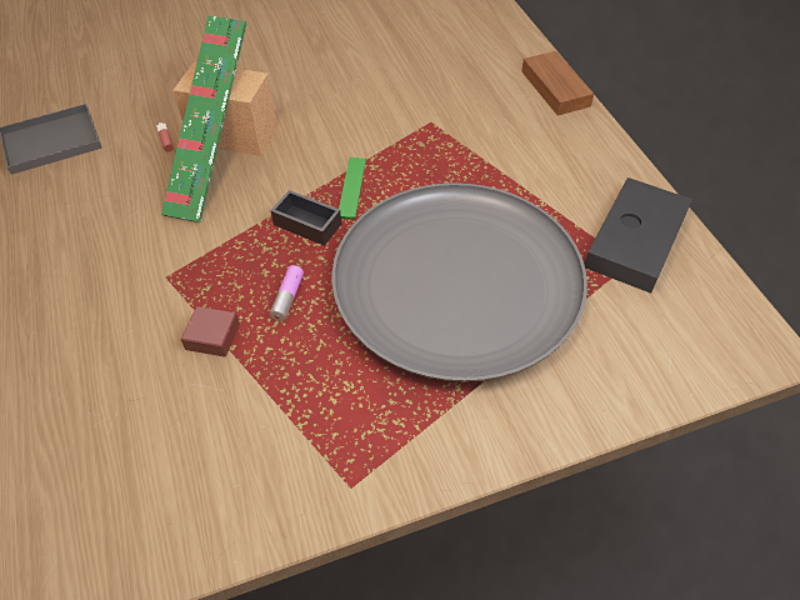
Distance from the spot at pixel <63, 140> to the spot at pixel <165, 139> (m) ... 0.143
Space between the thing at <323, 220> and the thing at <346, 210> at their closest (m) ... 0.006
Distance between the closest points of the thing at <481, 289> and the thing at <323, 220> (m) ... 0.024
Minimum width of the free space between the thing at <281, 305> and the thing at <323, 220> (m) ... 0.051
